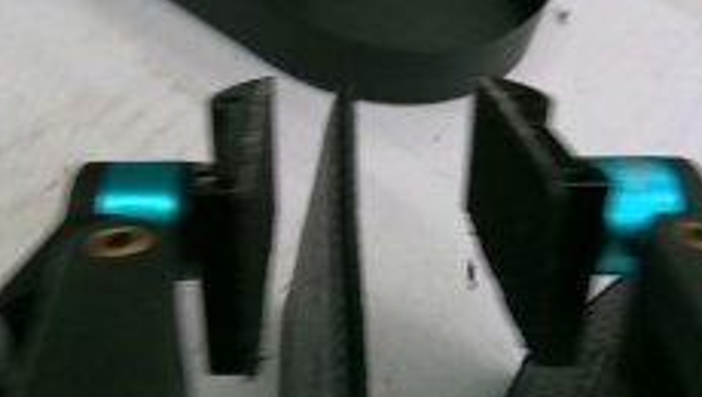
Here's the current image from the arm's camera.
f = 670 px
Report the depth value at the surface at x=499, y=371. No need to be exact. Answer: Approx. 8 inches
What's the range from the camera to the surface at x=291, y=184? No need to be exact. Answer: Approx. 9 inches
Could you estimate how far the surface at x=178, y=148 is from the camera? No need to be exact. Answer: Approx. 9 inches
